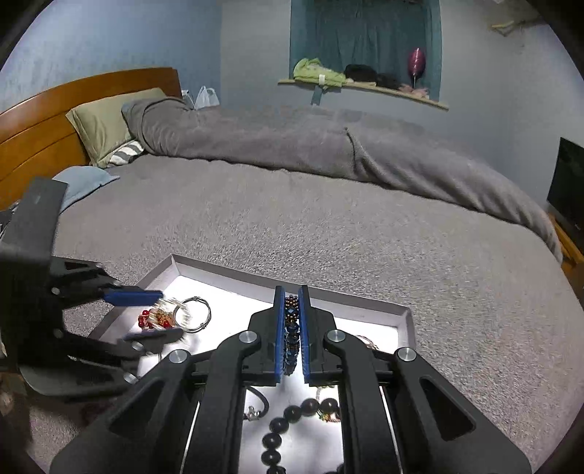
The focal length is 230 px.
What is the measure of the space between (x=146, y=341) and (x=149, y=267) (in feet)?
0.653

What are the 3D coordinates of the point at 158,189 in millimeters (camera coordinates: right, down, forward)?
(-354, -136, 527)

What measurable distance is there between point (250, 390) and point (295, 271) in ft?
0.529

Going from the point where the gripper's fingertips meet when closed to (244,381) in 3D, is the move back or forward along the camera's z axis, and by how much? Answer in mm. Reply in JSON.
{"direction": "back", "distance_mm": 68}

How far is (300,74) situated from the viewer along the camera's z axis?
166.1cm

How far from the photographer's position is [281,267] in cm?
29.6

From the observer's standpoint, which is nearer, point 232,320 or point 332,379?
point 332,379

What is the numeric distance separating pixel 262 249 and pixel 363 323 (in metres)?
0.175

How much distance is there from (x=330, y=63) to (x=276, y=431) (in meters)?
2.809

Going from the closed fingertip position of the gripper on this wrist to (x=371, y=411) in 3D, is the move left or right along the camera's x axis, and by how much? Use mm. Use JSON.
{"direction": "right", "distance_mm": 20}

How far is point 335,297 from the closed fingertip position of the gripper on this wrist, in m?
0.098

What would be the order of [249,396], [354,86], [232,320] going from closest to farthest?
[249,396] → [232,320] → [354,86]

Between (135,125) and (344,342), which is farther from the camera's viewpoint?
(135,125)

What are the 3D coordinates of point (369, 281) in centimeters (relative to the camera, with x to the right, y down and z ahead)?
(10.3, 5.4, 27.1)

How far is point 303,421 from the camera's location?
136 mm

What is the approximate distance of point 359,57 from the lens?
1812mm

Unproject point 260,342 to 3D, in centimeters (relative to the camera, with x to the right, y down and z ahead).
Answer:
(-1.0, 3.7, 7.5)

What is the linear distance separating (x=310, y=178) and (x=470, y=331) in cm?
48.7

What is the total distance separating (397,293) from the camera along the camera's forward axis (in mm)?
252

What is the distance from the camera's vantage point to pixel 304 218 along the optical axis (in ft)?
1.321

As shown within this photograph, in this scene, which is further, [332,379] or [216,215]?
[216,215]

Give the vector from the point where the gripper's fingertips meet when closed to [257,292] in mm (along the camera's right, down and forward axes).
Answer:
(-36, 22, 113)

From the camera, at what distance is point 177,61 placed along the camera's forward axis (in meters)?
1.238

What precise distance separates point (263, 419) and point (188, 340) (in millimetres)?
113

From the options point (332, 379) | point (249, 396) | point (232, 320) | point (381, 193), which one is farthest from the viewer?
point (381, 193)

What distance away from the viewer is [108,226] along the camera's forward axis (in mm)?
378

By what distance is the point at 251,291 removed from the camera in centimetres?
24.6
